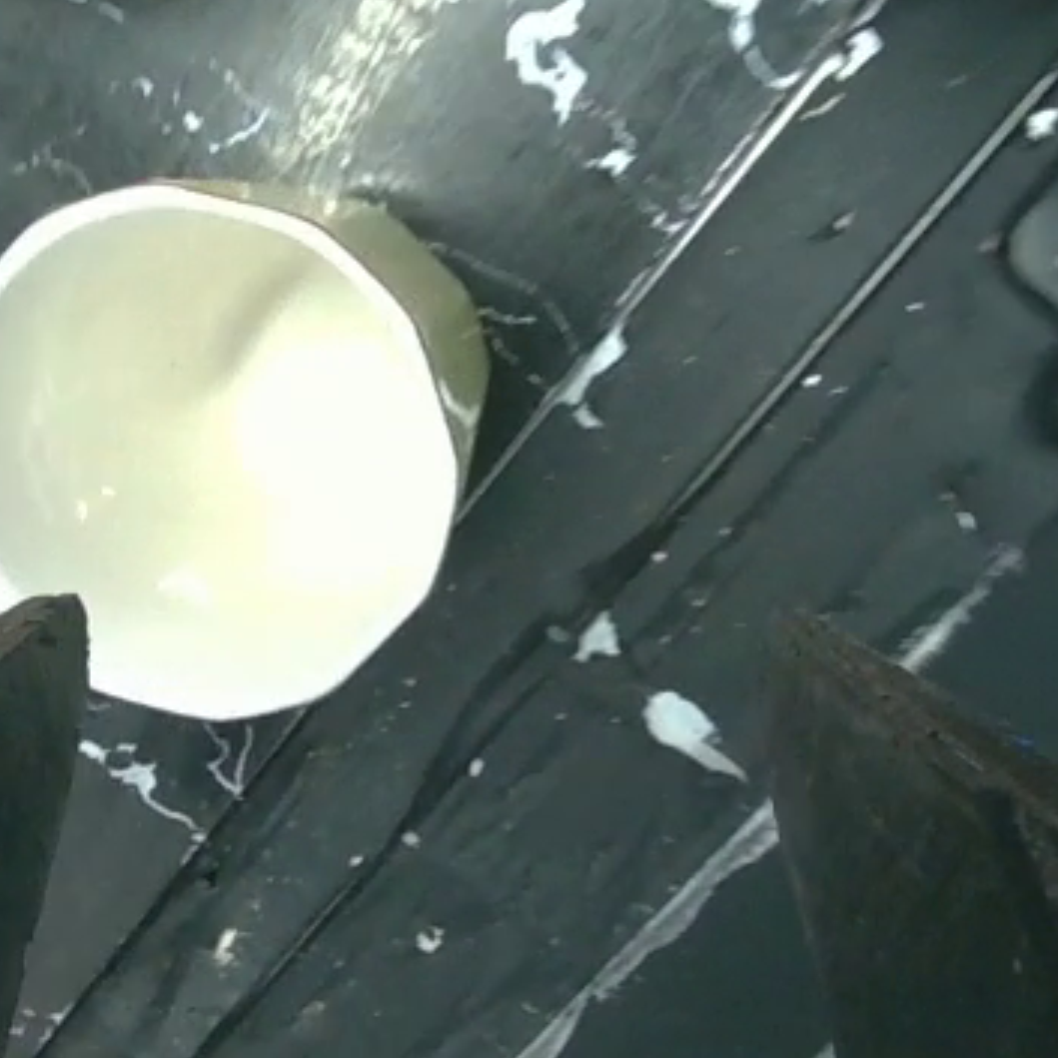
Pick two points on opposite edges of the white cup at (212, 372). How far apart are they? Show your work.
Actual size ≈ 8.2 cm
Opposite edges: (131, 699), (259, 187)
Apparent size = √((259 − 131)² + (699 − 187)²) = 528 px
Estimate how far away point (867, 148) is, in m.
0.281
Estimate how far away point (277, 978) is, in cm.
35.5
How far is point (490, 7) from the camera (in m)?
0.283
